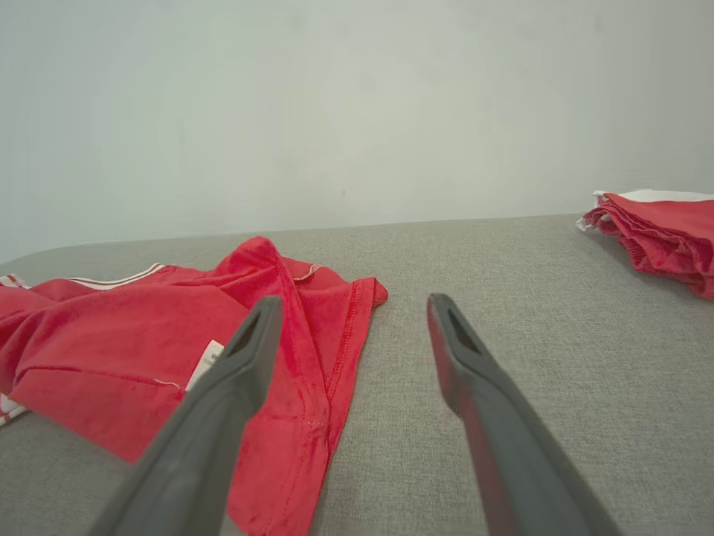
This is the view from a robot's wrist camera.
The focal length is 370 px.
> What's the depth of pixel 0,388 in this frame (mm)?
approximately 211mm
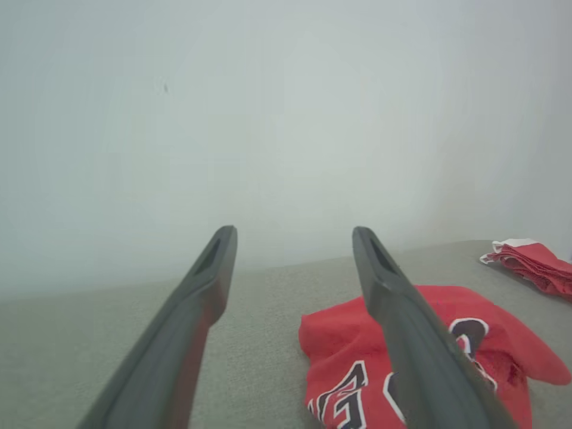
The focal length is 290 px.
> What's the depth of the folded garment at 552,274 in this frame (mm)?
approximately 405mm
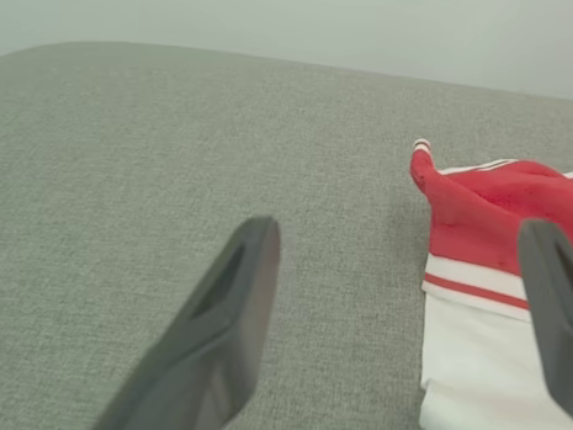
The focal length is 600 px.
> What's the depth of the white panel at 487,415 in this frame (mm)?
approximately 192mm
